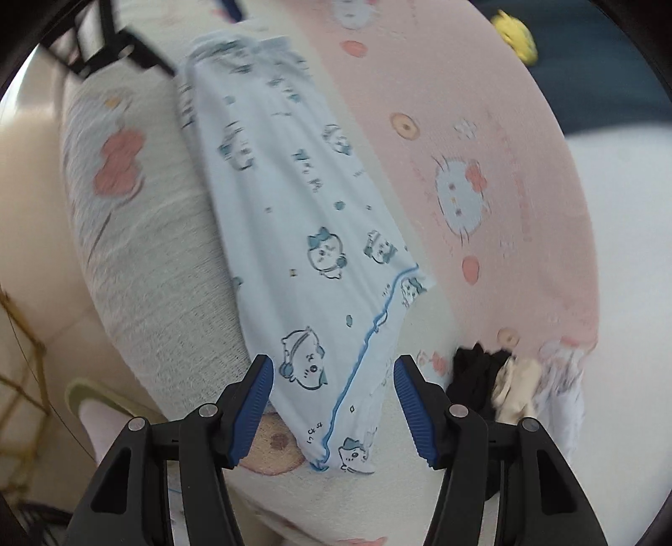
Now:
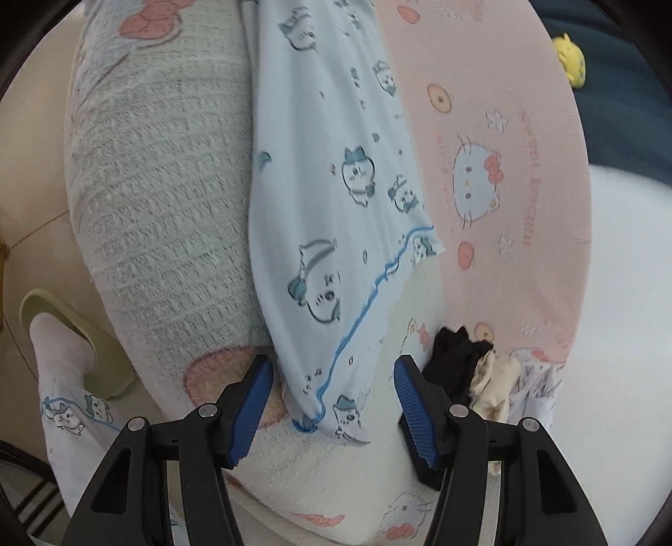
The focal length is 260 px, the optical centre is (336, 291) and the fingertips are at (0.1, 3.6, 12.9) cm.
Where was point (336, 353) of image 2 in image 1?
[335, 406]
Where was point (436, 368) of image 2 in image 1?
[456, 390]
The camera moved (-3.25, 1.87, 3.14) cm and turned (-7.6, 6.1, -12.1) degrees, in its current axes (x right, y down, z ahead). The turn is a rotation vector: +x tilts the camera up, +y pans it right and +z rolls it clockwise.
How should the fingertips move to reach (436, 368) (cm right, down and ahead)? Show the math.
Same point in image 1: (456, 390)
Lens distortion: too large to triangulate
Depth ≈ 34.5 cm
Right of the camera ≈ 14.4 cm
Down from the camera ≈ 11.2 cm
From the fingertips = (right, down, depth) - fingertips = (14.4, 11.2, 34.5) - (0.1, 3.6, 12.9) = (14.3, 7.6, 21.6) cm
If I closed now, would that point be between the fingertips? no
